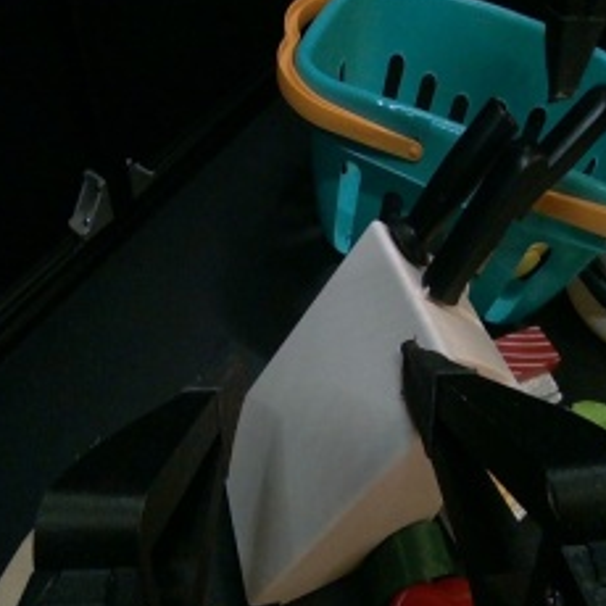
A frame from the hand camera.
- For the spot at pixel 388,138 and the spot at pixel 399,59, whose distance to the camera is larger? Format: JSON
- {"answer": "spot at pixel 399,59"}
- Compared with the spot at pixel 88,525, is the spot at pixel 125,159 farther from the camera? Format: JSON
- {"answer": true}
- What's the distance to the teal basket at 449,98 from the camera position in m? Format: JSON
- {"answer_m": 0.372}
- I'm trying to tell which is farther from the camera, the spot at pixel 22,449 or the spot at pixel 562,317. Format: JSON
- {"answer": "spot at pixel 562,317"}
